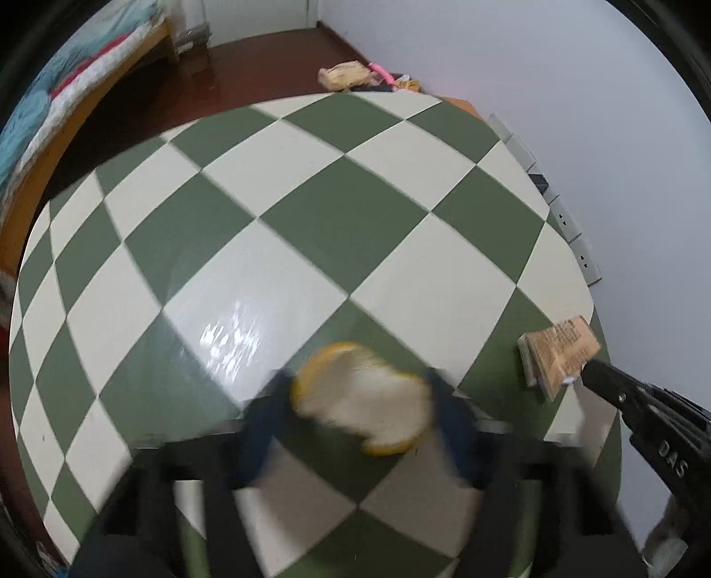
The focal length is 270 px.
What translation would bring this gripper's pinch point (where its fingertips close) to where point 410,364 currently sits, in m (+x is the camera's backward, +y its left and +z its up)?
(-0.014, -0.029, 0.000)

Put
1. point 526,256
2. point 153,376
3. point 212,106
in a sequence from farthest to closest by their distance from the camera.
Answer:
point 212,106 > point 526,256 > point 153,376

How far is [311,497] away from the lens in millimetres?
112

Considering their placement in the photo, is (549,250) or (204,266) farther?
(549,250)

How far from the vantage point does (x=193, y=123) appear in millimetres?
199

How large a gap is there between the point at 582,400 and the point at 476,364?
10.9 cm

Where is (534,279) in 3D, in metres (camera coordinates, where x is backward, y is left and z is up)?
(-0.176, -0.132, 0.017)

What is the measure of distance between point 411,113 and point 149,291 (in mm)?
279

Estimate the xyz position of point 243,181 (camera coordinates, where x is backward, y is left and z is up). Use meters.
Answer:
(-0.178, 0.087, 0.090)

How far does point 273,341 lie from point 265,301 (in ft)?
0.077

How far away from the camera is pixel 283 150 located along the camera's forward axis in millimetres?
189

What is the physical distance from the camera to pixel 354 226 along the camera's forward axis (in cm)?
17.0

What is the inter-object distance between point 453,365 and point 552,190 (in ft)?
1.571

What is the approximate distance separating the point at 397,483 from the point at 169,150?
1.051 ft

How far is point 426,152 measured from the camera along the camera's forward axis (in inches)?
8.05

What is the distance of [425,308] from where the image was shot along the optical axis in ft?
0.515

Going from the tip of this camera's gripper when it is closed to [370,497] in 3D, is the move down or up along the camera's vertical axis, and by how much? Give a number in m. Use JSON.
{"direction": "down", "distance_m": 0.067}

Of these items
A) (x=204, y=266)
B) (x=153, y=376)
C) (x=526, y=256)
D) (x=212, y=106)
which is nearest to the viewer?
(x=153, y=376)

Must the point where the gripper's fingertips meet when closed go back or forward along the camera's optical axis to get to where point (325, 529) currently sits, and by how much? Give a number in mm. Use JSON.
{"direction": "back", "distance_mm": 23}

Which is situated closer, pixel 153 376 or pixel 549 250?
pixel 153 376

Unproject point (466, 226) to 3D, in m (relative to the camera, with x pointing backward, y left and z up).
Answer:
(-0.182, -0.078, 0.054)

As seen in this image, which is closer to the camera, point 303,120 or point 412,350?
point 412,350

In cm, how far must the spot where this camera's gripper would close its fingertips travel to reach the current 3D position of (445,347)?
5.5

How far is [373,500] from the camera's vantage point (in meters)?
0.115

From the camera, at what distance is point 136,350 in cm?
12.5

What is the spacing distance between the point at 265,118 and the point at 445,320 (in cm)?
23.5

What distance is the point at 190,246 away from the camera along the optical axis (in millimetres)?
156
